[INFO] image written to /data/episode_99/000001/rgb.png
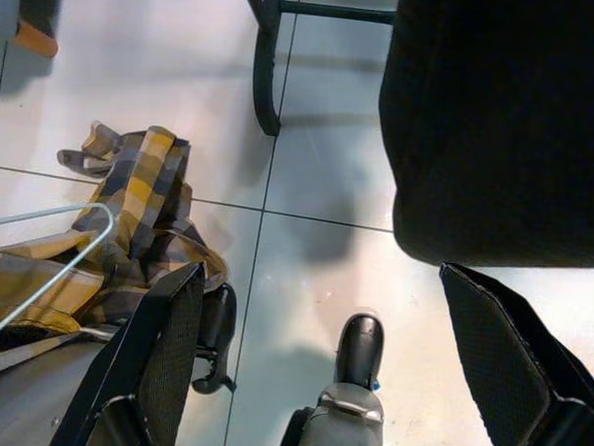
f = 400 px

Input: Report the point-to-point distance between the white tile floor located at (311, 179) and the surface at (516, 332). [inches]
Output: 24.0
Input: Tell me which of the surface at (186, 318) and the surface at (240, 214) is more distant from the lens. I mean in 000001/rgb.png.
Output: surface at (240, 214)
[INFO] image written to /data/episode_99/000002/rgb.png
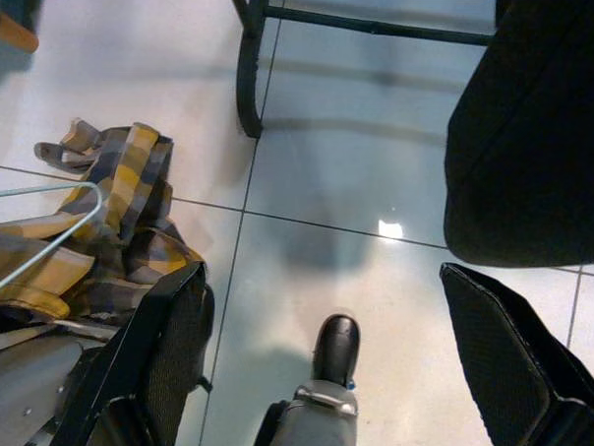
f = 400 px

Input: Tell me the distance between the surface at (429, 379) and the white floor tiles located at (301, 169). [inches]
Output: 16.0
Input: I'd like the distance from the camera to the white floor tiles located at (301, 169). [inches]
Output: 27.2
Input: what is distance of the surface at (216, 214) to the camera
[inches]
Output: 27.6
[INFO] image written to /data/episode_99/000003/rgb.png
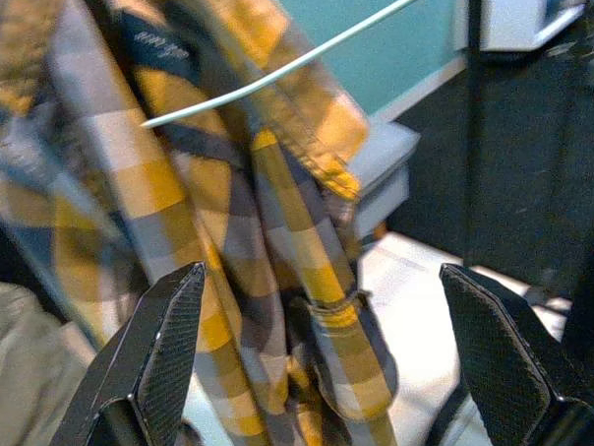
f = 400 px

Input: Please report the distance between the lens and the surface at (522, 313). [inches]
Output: 3.4
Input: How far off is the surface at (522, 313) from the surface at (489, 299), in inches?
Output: 0.3
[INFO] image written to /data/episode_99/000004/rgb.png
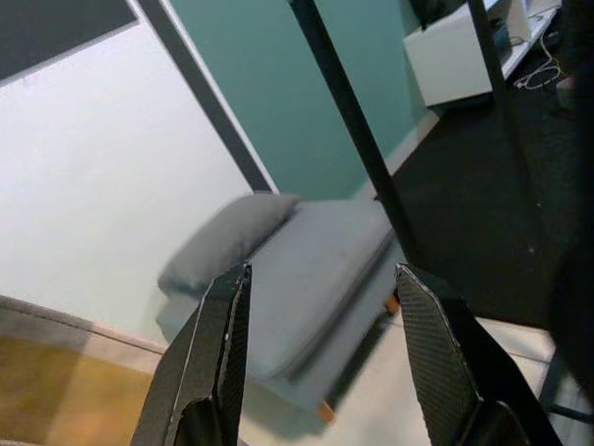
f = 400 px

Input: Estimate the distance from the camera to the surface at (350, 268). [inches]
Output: 34.9
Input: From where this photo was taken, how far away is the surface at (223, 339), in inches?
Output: 3.1
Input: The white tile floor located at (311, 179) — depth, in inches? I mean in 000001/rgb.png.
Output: 26.9
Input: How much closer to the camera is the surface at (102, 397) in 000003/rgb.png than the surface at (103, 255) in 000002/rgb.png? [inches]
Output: 17.7
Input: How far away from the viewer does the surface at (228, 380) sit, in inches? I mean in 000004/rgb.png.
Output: 2.9
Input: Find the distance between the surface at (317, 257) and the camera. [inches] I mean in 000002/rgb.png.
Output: 26.7
